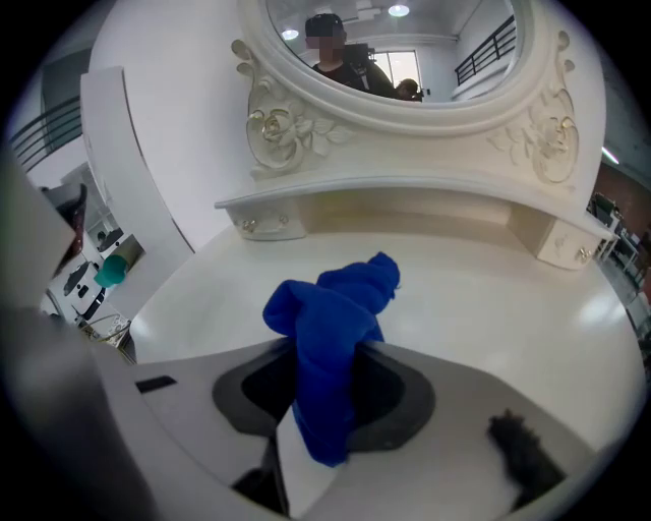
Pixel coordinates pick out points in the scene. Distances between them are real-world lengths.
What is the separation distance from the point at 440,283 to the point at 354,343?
0.404 ft

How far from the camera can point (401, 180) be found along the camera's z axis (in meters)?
0.143

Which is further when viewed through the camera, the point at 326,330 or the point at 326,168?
the point at 326,168

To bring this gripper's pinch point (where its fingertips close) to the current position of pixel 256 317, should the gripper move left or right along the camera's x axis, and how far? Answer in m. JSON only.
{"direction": "left", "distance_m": 0.071}

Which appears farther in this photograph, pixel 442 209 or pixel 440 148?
pixel 442 209

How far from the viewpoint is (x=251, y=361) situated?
0.064 meters

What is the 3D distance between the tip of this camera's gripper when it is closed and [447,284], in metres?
0.143

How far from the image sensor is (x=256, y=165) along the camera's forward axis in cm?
29.8

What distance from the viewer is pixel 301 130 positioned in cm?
22.5

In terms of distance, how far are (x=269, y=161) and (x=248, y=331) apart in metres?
0.322

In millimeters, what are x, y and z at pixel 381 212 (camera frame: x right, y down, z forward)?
(106, -98, 281)

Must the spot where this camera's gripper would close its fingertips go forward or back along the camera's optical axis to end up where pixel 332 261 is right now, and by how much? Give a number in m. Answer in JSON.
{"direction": "forward", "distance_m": 0.096}

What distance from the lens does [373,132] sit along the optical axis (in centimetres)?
19.7

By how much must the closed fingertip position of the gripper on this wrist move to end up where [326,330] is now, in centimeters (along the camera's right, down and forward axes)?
(0.6, -1.4, -2.2)

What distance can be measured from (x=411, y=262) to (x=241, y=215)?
0.284 metres

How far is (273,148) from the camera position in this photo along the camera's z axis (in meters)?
0.254

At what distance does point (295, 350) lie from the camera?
0.284 ft

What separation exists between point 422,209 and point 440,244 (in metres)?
0.101

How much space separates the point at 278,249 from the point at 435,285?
228 mm

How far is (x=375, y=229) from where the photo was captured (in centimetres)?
24.1

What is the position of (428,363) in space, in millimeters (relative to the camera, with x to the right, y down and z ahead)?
(50, 50, 60)

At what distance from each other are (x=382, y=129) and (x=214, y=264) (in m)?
0.378

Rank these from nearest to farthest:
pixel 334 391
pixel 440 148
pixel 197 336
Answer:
pixel 334 391 < pixel 197 336 < pixel 440 148

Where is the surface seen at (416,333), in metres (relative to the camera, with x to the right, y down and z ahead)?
(0.076, 0.060, 0.113)

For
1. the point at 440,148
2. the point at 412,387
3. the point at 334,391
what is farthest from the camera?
the point at 440,148

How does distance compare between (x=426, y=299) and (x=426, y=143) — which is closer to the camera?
(x=426, y=299)

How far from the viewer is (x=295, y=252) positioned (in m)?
0.232
